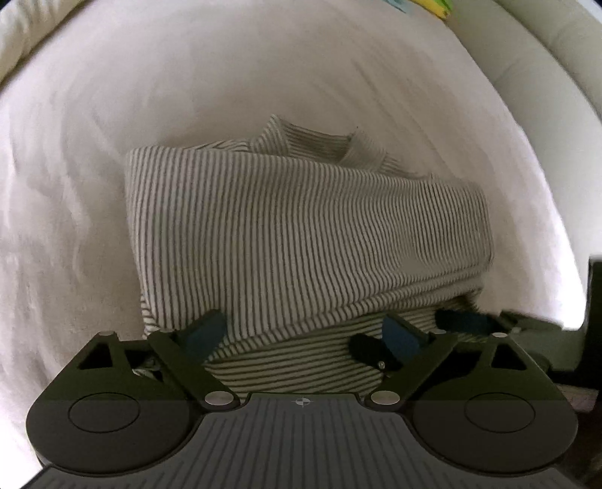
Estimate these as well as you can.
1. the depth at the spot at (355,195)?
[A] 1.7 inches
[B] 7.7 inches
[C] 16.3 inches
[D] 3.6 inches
[B]
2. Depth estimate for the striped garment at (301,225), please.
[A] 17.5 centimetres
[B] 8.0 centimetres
[A]
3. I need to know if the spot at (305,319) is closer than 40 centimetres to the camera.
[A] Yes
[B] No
[A]
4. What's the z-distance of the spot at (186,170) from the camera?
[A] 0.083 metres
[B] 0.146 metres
[B]
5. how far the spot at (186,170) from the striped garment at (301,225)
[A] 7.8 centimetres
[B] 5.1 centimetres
[A]
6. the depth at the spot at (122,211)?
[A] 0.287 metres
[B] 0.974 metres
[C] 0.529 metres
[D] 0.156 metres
[D]
